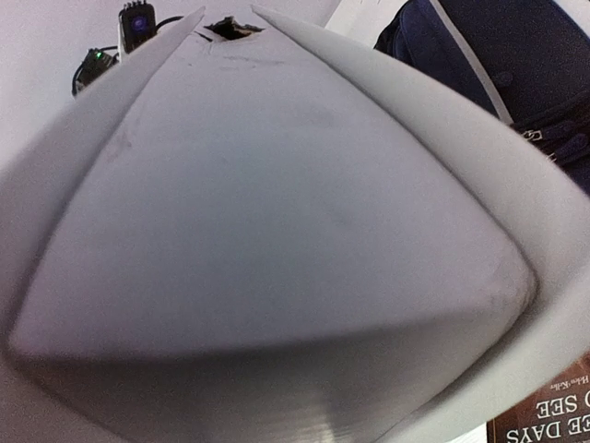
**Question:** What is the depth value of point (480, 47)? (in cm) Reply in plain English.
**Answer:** In camera coordinates, point (480, 47) has a depth of 22.2 cm.

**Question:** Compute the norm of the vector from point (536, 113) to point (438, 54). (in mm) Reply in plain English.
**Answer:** The vector from point (536, 113) to point (438, 54) has a length of 120 mm.

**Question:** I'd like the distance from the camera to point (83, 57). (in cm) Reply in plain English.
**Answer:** Point (83, 57) is at a depth of 50.9 cm.

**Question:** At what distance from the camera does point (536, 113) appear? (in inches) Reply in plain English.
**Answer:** In this image, the depth of point (536, 113) is roughly 7.1 in.

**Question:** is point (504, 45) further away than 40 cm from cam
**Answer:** no

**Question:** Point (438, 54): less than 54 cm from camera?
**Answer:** yes

